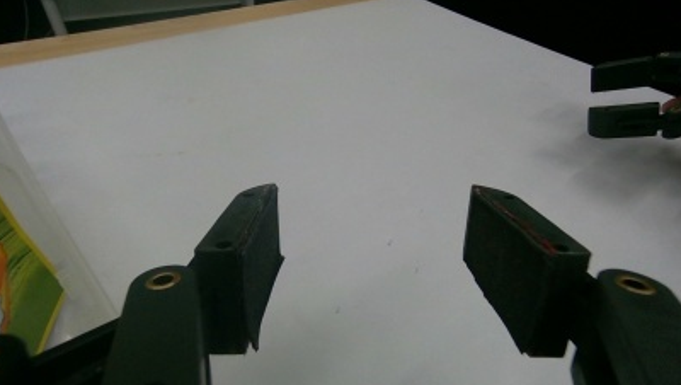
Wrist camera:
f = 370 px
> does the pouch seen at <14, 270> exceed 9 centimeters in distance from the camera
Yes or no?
Yes
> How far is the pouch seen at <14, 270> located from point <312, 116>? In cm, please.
21.2 centimeters
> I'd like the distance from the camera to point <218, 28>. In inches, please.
16.1 inches
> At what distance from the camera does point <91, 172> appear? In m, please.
0.229 meters
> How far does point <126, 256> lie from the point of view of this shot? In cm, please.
19.0 centimeters
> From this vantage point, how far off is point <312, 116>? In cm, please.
30.1 centimeters
